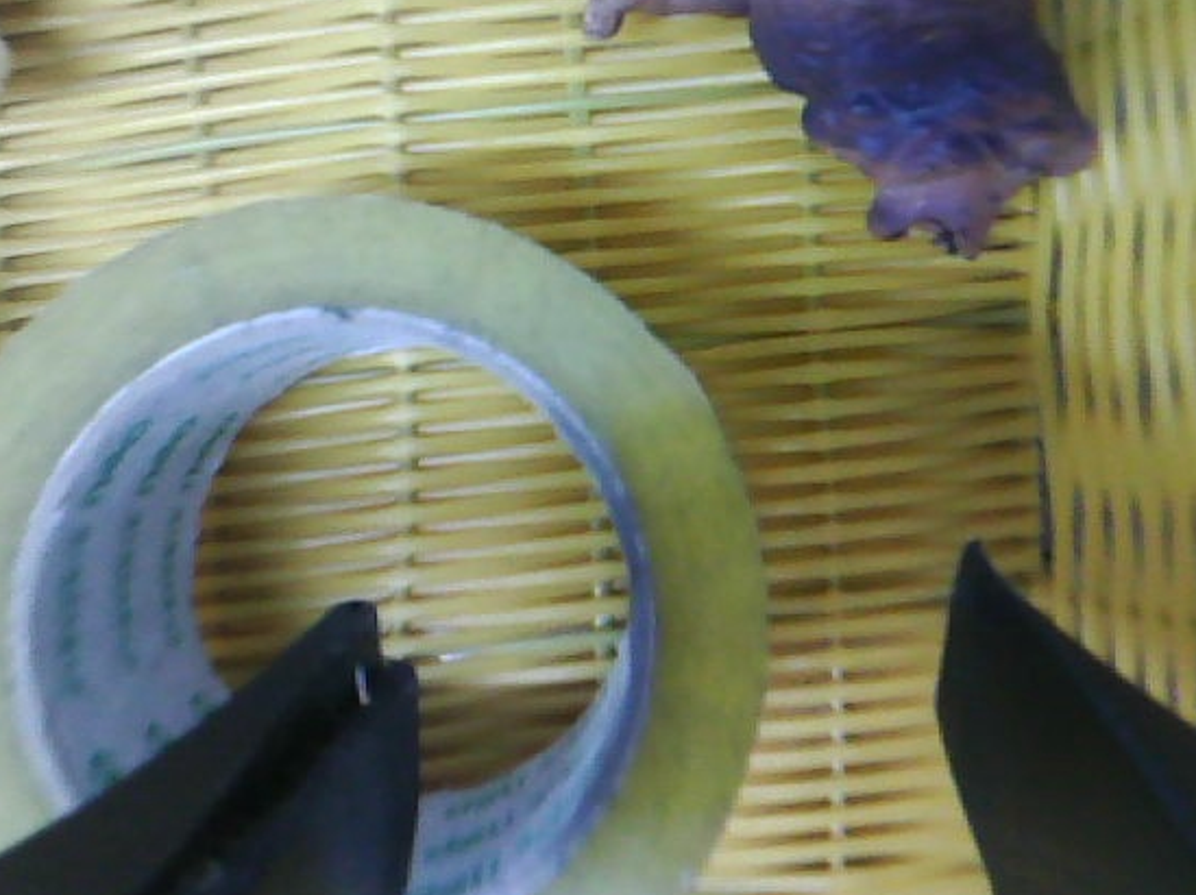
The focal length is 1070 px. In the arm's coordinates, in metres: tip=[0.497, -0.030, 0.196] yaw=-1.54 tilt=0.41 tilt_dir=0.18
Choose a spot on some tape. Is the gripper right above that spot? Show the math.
Tape: at (101, 421)
Where the gripper would land: (686, 634)
Gap right in the image: about -0.074 m
Gap up in the image: about 0.029 m
Image right, in the arm's axes = (cos(yaw), sin(yaw)) = (cos(-1.54), sin(-1.54)) = (0.031, -1.000)
Image up, in the arm's axes = (-sin(yaw), cos(yaw)) = (1.000, 0.031)
Move = gap right * image right + gap up * image up = -0.074 * (0.031, -1.000) + 0.029 * (1.000, 0.031) = (0.027, 0.075) m
Target = tip + move = (0.497, -0.030) + (0.027, 0.075) = (0.524, 0.045) m
Distance to move = sqrt(0.027^2 + 0.075^2) = 0.080 m
Lined up (within 0.02 m)? 0.080 >= 0.02, so no
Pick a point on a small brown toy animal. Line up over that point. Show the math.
Small brown toy animal: at (885, 1)
Where the gripper would land: (686, 634)
Gap right in the image: about 0.031 m
Gap up in the image: about 0.086 m
Image right, in the arm's axes = (cos(yaw), sin(yaw)) = (cos(-1.54), sin(-1.54)) = (0.031, -1.000)
Image up, in the arm's axes = (-sin(yaw), cos(yaw)) = (1.000, 0.031)
Move = gap right * image right + gap up * image up = 0.031 * (0.031, -1.000) + 0.086 * (1.000, 0.031) = (0.087, -0.028) m
Target = tip + move = (0.497, -0.030) + (0.087, -0.028) = (0.584, -0.058) m
Distance to move = sqrt(0.087^2 + (-0.028)^2) = 0.091 m
Lined up already (within 0.02 m)? 0.091 >= 0.02, so no
